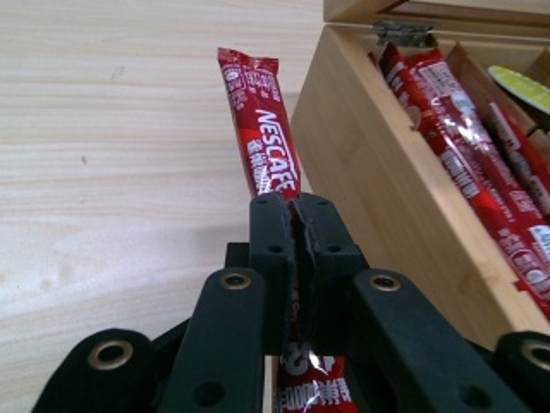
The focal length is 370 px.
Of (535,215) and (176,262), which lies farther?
(176,262)

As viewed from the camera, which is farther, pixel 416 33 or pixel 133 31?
pixel 133 31

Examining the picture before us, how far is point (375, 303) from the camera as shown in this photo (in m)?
0.066

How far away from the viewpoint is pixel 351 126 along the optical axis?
0.179 meters

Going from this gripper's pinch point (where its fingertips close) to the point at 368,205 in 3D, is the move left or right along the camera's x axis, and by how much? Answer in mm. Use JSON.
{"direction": "right", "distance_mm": 38}

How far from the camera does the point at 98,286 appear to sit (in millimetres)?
160

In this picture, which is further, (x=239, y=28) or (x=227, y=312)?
(x=239, y=28)

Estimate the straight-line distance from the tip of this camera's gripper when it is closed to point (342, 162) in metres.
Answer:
0.086

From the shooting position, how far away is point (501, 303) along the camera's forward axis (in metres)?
0.113

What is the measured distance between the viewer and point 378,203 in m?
0.164

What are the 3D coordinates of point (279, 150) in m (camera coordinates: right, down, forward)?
(0.001, -0.017, 0.112)

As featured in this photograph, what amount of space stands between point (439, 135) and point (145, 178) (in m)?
0.147

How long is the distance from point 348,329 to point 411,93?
141 millimetres

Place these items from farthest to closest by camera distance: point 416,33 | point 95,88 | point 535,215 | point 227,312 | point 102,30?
point 102,30 > point 95,88 > point 416,33 > point 535,215 > point 227,312

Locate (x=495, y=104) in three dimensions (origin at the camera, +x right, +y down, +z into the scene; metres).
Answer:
(0.101, -0.047, 0.175)

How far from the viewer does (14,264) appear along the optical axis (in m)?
0.157

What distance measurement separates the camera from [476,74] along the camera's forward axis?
0.203 metres

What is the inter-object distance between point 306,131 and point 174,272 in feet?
0.368

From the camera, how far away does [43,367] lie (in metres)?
0.138

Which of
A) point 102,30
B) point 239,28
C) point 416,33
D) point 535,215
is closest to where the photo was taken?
point 535,215

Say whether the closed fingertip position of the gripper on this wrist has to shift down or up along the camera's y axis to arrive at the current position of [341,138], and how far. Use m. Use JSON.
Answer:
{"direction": "up", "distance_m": 0.042}

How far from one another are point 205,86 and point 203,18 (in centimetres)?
9.5

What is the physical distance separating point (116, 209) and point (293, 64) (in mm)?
190

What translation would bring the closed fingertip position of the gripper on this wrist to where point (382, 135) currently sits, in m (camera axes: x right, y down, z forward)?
(0.040, -0.037, 0.044)

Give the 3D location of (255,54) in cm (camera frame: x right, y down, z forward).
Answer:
(-1.6, -12.1, 29.7)

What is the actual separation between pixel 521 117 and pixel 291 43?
0.649 feet

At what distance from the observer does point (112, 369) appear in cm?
5.4
